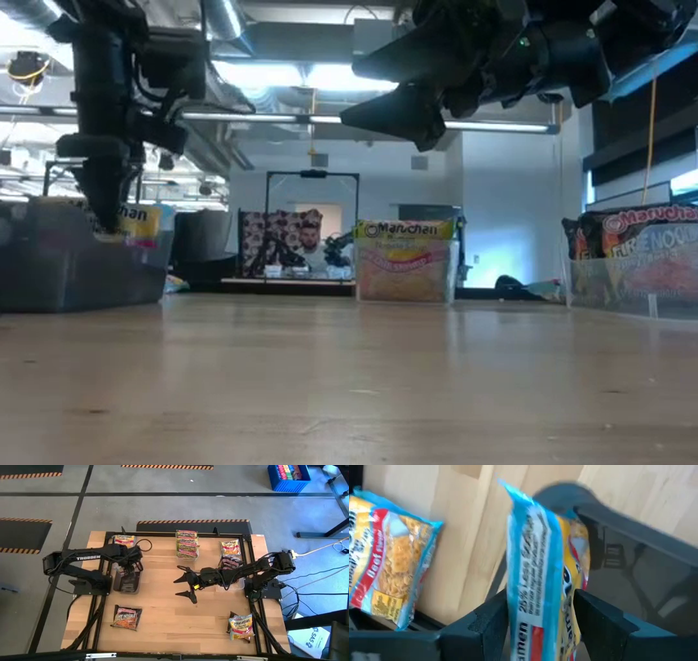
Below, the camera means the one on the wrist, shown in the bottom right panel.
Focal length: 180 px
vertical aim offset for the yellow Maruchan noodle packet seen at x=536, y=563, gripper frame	Up by 3 cm.
